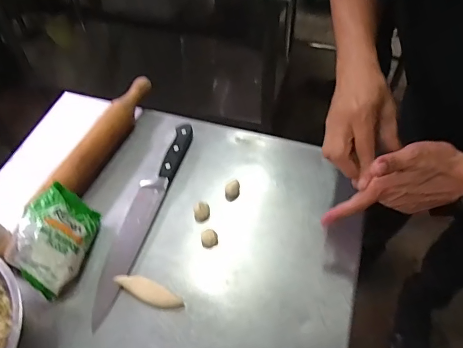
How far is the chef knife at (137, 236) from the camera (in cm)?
61.0
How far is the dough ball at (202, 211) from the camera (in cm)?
60.7
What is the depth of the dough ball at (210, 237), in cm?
58.2
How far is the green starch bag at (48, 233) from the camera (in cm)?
54.3
